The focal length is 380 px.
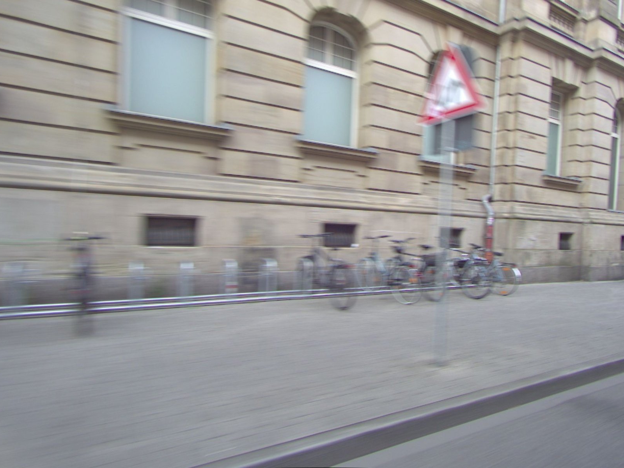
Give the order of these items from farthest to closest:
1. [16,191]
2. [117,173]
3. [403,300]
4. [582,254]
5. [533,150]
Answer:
[582,254]
[533,150]
[403,300]
[117,173]
[16,191]

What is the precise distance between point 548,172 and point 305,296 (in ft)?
31.1

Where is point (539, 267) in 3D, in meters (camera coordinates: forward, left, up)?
(10.54, -6.35, -0.90)

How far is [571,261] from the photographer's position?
11352mm

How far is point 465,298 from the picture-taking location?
729 cm

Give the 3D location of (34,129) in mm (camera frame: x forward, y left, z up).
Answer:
(5727, 4038, 1466)

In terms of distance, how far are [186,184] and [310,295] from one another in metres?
2.89

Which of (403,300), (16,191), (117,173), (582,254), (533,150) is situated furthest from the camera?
(582,254)

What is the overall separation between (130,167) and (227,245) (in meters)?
1.99

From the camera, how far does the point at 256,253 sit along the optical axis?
7191 millimetres

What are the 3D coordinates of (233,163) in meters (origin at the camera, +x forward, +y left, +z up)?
(7.18, 1.46, 1.25)

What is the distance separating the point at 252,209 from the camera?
23.4ft

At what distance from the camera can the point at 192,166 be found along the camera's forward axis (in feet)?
22.7

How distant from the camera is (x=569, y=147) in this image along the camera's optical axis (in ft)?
38.4

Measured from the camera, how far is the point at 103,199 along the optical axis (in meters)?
5.99

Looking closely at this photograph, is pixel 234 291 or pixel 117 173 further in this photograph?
pixel 234 291

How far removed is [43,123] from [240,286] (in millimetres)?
3842

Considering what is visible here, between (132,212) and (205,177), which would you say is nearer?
(132,212)

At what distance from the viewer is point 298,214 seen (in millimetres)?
7586

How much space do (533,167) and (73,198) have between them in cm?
1106

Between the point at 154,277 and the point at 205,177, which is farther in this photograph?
the point at 205,177

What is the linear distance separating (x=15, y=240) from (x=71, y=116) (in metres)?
1.93

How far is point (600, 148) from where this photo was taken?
12.0 meters
